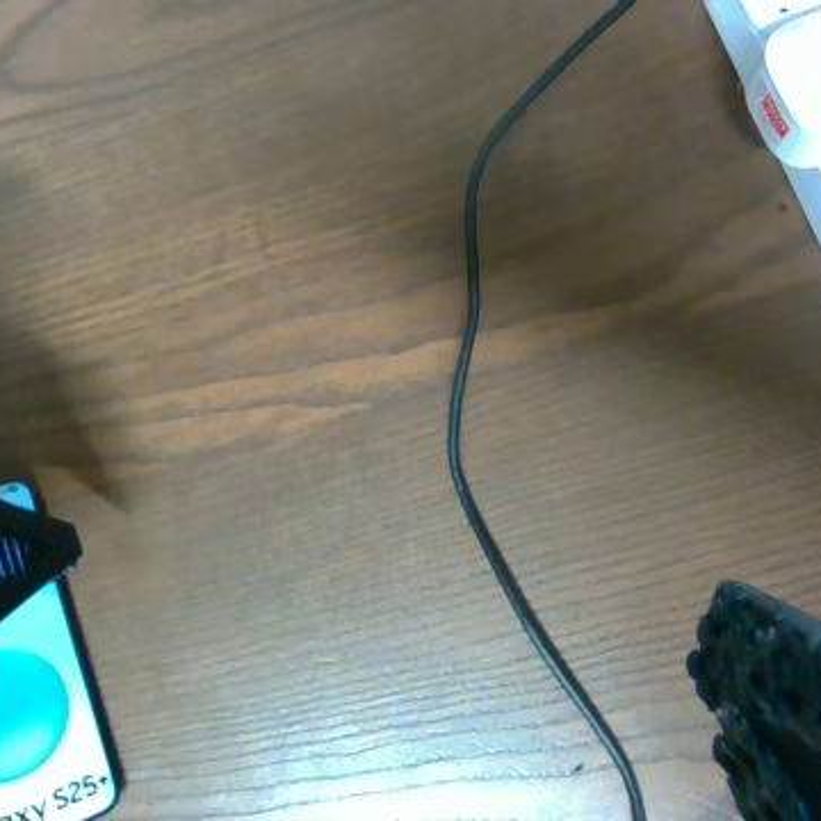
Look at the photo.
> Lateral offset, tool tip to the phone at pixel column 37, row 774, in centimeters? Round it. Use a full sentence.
The TCP must translate sideways to align with the phone at pixel column 37, row 774, by 12 centimeters to the left.
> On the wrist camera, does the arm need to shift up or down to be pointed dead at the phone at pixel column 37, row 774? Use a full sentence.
The gripper, to aim squarely at the phone at pixel column 37, row 774, must move in the image down.
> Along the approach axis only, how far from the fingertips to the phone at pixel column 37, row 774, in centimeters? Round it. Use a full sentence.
Counting only the direction the gripper points, the phone at pixel column 37, row 774 is ahead of the jaw tips by 16 centimeters.
